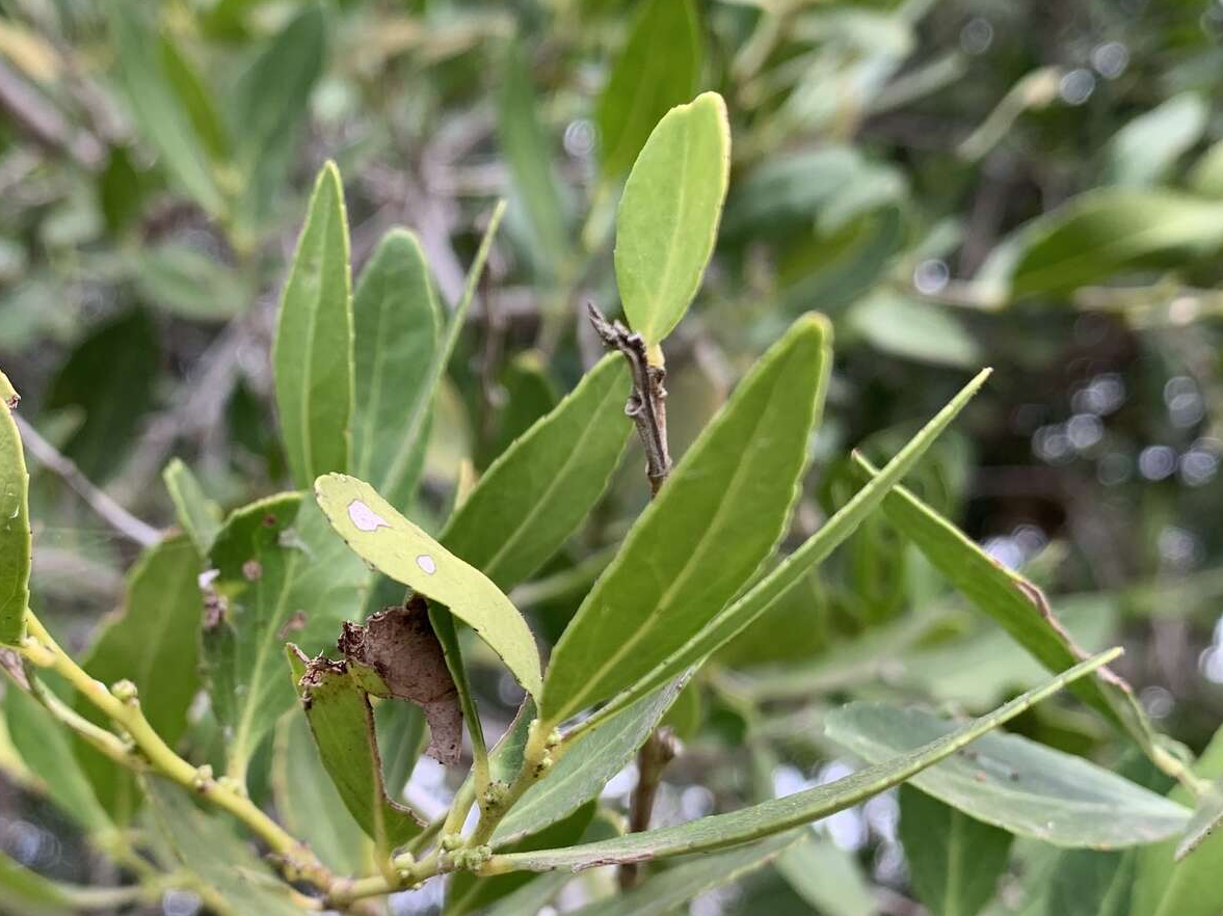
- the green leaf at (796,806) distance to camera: 15.7 centimeters
